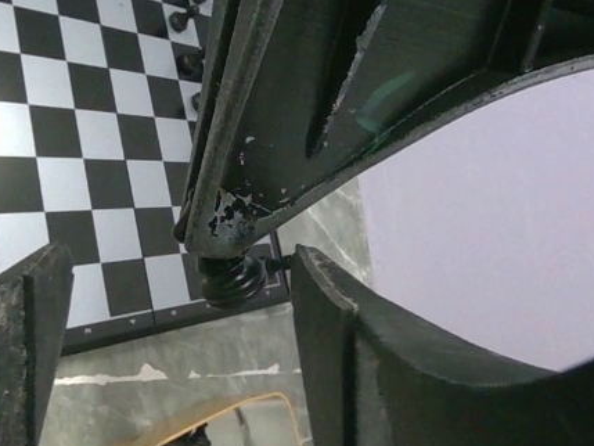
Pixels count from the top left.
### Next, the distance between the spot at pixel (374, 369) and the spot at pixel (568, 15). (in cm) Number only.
10.4

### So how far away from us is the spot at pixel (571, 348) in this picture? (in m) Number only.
0.509

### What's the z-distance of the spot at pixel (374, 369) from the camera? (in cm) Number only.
7.8

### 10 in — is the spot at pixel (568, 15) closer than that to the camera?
Yes

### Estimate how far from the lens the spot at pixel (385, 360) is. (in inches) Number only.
3.1

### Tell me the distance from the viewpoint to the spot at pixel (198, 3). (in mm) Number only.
469

